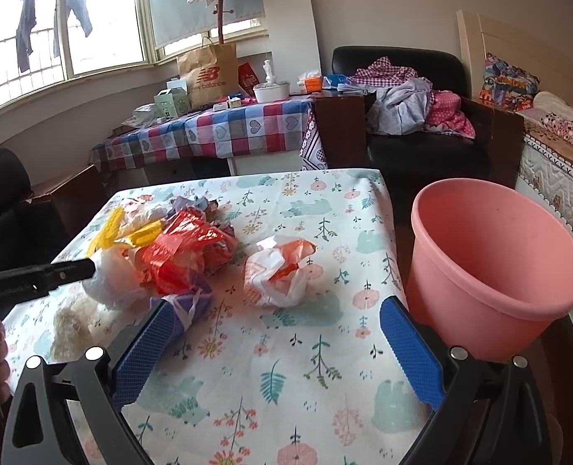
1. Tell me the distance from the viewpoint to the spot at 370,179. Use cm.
About 36.8cm
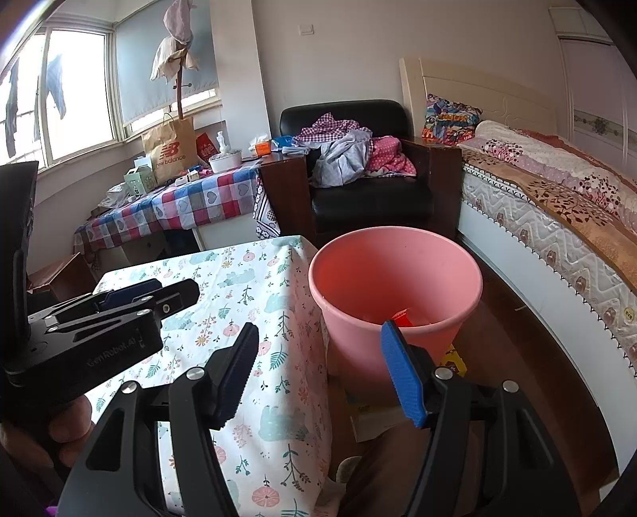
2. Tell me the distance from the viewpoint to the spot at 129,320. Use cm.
About 8.1cm
